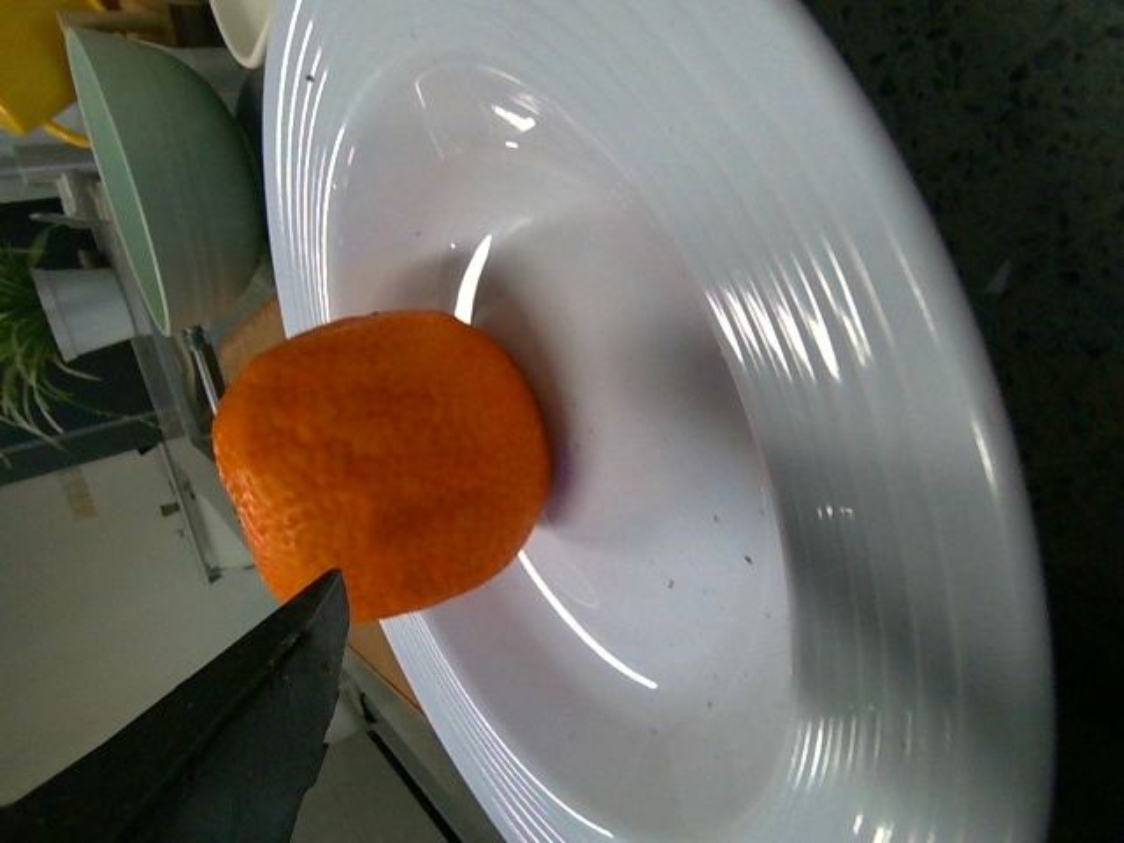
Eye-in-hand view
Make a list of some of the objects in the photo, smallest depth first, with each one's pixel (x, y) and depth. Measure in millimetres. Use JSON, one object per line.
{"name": "white plate", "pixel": [824, 805], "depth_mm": 88}
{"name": "light green bowl", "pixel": [178, 172], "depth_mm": 277}

